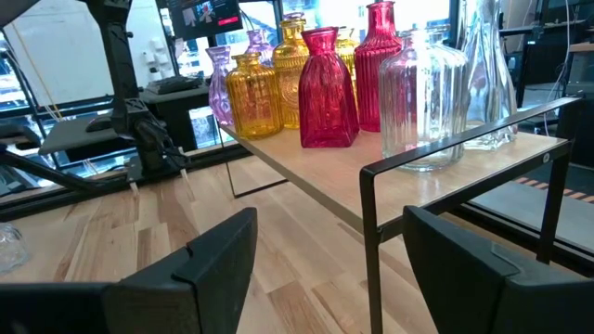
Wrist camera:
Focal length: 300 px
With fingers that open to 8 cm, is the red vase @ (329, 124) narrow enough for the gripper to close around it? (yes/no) yes
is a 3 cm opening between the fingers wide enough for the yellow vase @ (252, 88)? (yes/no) no
